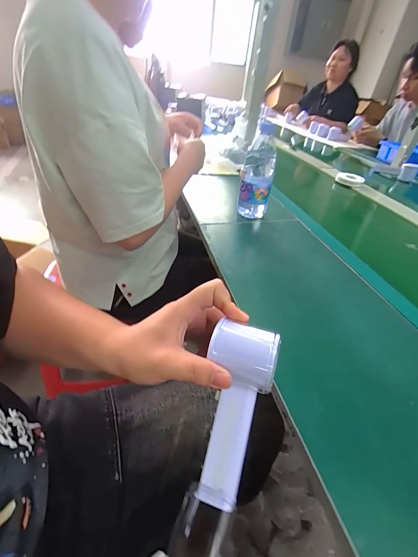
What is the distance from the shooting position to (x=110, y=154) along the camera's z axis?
0.402m

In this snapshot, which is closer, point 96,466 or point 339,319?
point 96,466

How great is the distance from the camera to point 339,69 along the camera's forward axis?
2009 mm

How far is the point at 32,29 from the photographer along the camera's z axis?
0.368m

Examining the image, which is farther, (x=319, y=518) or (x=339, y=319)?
(x=319, y=518)

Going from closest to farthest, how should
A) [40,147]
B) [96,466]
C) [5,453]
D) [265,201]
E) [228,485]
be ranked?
[228,485] → [5,453] → [96,466] → [40,147] → [265,201]

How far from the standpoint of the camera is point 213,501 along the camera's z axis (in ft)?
0.722

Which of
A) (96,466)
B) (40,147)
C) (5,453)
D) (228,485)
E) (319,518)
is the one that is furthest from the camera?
(319,518)

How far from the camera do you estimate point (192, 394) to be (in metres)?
0.386

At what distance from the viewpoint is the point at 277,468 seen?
2.634 feet

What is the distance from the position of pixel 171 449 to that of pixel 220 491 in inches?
5.41

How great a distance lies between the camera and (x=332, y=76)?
2048mm

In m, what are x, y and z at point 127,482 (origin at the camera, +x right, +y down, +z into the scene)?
(-0.096, 0.242, 0.315)

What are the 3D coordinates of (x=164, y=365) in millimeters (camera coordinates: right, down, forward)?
(-38, 75, 231)

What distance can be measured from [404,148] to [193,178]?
93.5cm

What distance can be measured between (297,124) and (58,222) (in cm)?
202.8

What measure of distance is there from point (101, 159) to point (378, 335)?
56.7 centimetres

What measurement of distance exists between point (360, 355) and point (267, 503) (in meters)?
0.584

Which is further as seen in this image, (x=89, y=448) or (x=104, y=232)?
(x=104, y=232)

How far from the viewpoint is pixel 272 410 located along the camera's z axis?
1.341ft

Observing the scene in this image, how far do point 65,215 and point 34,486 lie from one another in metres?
0.439

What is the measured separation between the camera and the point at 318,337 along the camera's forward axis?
1.866 ft

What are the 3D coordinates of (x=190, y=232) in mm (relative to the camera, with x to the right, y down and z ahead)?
(-66, -161, 931)
